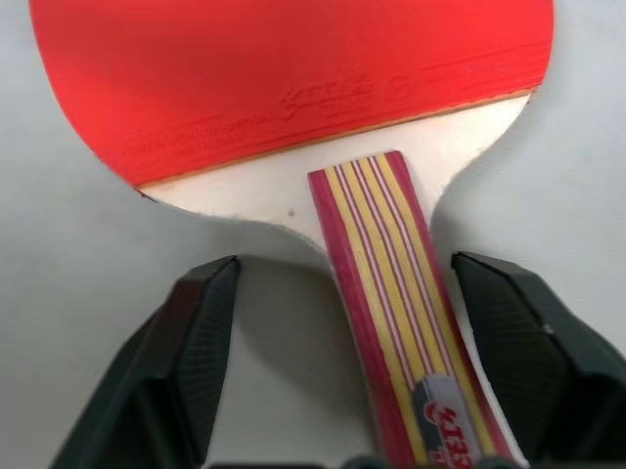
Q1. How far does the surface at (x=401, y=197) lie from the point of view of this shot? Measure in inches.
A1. about 4 in

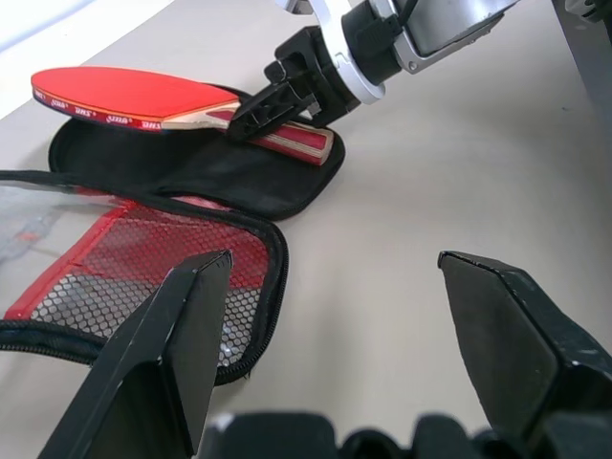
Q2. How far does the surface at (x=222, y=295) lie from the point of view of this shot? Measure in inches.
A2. about 4 in

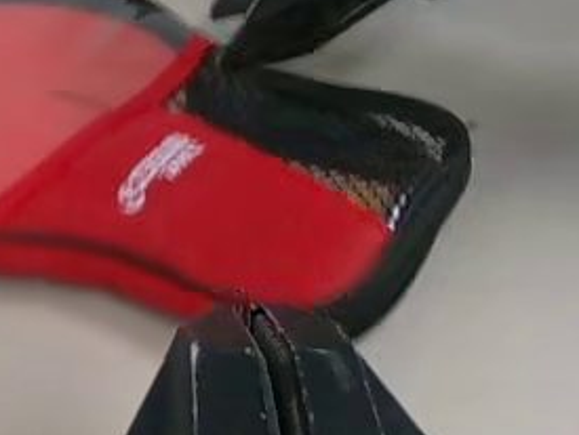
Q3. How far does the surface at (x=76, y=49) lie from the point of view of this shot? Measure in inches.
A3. about 14 in

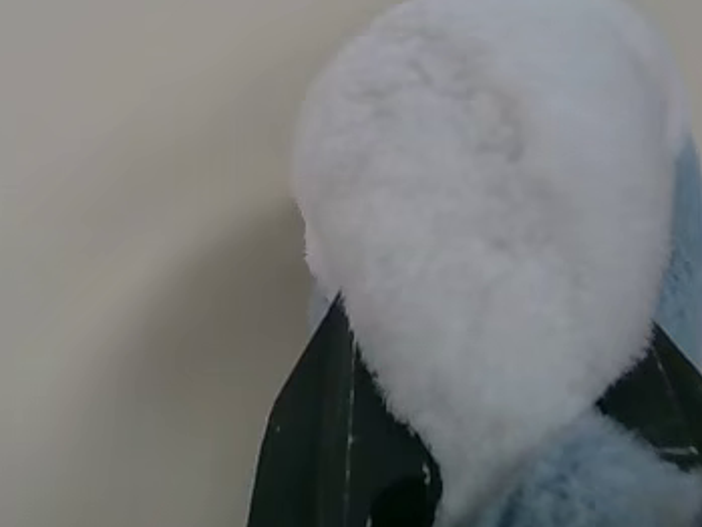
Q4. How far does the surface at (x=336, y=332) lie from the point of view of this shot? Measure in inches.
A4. about 3 in

